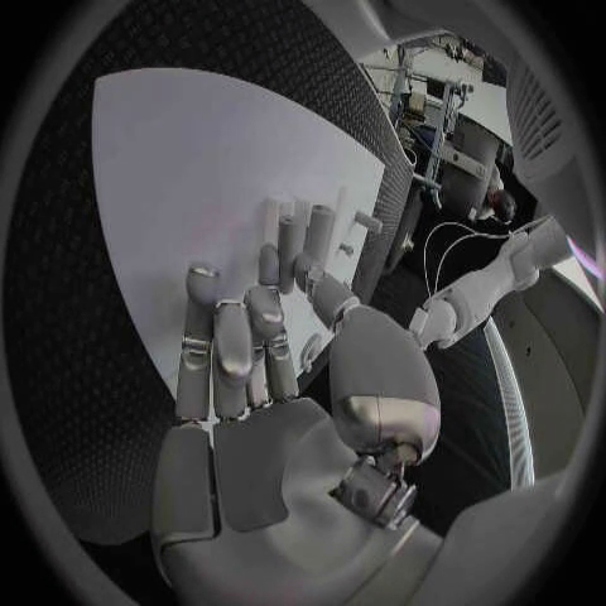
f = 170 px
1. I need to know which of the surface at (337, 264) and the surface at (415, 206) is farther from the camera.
surface at (415, 206)
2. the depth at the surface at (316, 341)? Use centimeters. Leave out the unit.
35.4
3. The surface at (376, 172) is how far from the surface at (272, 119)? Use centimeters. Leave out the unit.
25.1
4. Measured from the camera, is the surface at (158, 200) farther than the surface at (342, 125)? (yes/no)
no
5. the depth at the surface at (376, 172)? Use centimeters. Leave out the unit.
26.3
